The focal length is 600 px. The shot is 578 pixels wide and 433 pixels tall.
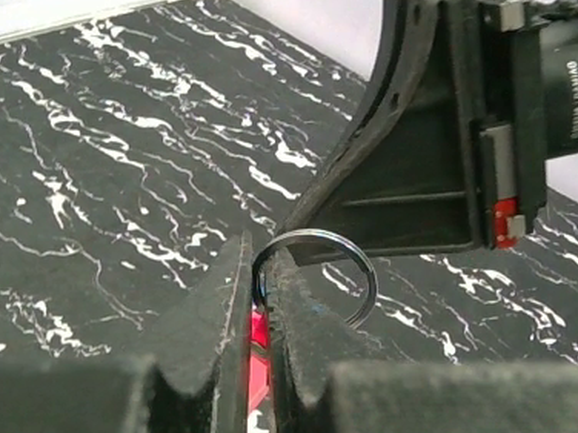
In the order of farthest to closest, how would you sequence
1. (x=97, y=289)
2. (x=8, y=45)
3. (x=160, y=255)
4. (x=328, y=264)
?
(x=8, y=45), (x=328, y=264), (x=160, y=255), (x=97, y=289)

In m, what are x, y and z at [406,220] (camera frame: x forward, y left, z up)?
(0.248, -0.048, -0.001)

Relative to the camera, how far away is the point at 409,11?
22.0 centimetres

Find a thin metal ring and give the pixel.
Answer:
(318, 269)

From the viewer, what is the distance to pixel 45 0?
62.9 centimetres

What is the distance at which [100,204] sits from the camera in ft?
1.505

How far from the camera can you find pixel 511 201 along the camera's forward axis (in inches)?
9.02

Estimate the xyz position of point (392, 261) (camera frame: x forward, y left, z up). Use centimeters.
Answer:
(51.9, -8.8, -3.8)

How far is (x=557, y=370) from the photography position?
3.5 cm

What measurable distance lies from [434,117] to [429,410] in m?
0.205

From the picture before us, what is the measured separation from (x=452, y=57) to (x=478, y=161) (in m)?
0.040

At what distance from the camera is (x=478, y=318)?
1.640ft

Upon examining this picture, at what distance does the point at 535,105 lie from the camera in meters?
0.211

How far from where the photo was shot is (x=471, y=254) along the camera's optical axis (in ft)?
1.851

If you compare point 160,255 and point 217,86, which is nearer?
point 160,255

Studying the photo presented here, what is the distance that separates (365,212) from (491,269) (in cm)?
34.8

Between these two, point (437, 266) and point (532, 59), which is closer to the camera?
point (532, 59)

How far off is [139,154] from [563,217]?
45.7cm
